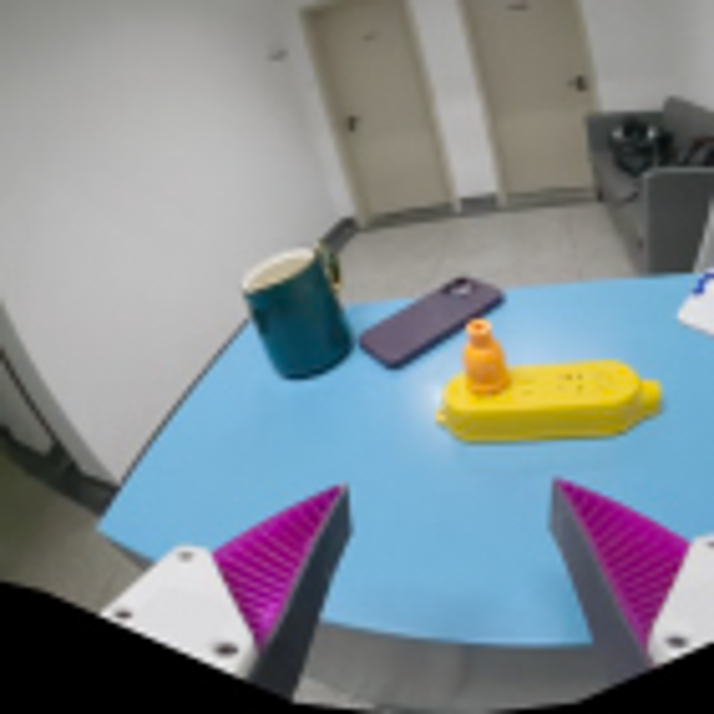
1. Point <508, 225> from point <554, 660>, distance in millimetres?
3269
2. Give the depth of point <493, 488> relative to the camera. In millimetres, please.
295
3. Depth to point <539, 270>, please. In millimetres, please.
2377
4. Identify whichever of point <275, 392> and point <554, 660> lies farther from the camera.
point <275, 392>
5. I'd like the distance from the camera to point <600, 519>. In millimetres, please.
114
6. If I'm looking through this camera, how far away is point <508, 225> in millimetres?
3085
7. Tell me the distance between point <493, 488> and point <600, 519>. In millimetres, please.
187
